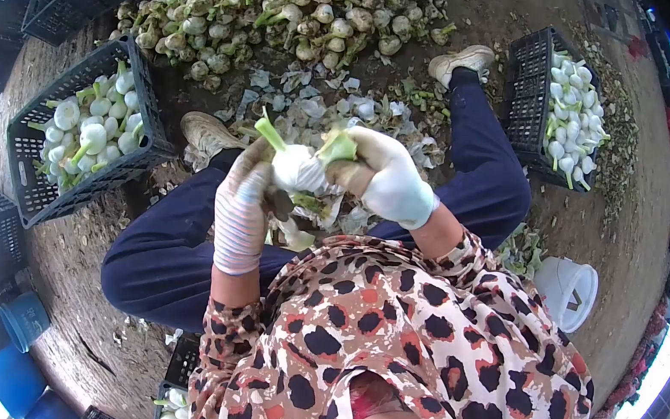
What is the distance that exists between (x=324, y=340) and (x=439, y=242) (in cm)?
17.3

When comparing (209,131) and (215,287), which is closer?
(215,287)

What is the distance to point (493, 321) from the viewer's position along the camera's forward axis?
0.635ft

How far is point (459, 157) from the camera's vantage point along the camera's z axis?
548 mm

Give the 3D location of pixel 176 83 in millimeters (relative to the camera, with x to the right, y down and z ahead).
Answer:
(-417, -355, 560)

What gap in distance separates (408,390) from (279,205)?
248mm

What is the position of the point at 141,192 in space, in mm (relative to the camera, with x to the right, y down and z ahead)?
(-557, -62, 610)

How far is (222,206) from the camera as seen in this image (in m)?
0.27

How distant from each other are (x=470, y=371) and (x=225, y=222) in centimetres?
27.9

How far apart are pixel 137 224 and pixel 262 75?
49.0 centimetres

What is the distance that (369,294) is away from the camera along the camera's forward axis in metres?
0.26

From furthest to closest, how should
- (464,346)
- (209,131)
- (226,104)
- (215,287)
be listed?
1. (226,104)
2. (209,131)
3. (215,287)
4. (464,346)

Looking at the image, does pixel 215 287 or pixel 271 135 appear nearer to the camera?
pixel 271 135

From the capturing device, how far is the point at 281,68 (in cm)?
62.9

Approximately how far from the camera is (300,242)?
0.67 metres

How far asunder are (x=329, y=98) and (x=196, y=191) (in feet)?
1.32

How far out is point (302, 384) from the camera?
0.635 ft

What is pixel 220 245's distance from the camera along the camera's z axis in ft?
0.92

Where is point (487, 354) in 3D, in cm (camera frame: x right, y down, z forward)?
(13.3, 11.8, 17.0)

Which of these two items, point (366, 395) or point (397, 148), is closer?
point (366, 395)

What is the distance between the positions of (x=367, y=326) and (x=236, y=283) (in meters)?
0.16

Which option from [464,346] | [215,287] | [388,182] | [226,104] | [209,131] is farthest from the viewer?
[226,104]

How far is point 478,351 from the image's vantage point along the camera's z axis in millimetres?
175
